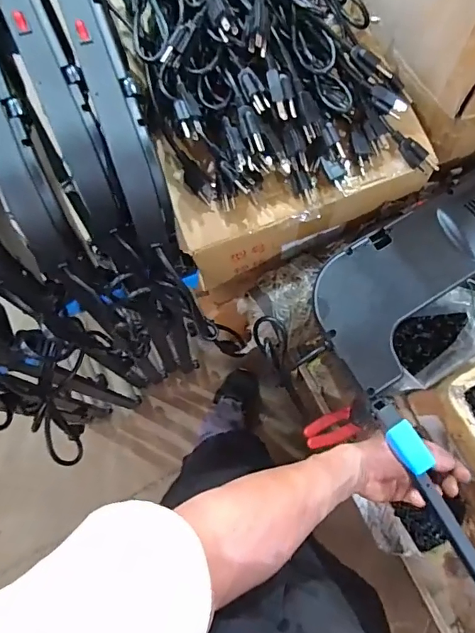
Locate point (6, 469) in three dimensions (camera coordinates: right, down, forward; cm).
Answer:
(-66.2, 44.1, 142.8)

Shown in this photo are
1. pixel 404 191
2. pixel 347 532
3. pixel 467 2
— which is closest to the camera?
pixel 467 2

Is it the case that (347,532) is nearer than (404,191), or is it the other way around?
(404,191)

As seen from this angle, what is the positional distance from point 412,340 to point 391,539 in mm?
290

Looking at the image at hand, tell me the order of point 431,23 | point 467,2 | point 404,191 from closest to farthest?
point 467,2, point 431,23, point 404,191

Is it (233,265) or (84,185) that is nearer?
(84,185)

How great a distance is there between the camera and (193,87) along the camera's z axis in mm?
521

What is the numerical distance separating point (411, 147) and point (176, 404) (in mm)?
1103

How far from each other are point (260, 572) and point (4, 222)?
0.421 m

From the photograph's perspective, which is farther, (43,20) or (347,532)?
(347,532)

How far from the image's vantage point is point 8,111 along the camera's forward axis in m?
0.457

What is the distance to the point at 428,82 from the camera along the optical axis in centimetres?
52.9

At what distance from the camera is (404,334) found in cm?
68.1

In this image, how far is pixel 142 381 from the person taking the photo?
133.4 centimetres

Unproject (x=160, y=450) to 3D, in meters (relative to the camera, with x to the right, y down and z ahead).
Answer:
(-0.230, 0.409, 1.460)

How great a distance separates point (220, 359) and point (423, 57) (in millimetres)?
1051

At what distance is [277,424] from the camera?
141.3cm

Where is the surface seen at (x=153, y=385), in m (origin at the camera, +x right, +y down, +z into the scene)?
(-0.249, 0.208, 1.447)

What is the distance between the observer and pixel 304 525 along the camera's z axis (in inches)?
19.33

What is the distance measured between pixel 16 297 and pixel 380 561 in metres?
1.274

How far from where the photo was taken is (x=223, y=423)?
1.253m

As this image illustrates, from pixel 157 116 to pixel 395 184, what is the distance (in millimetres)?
315

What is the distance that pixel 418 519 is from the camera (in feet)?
2.150
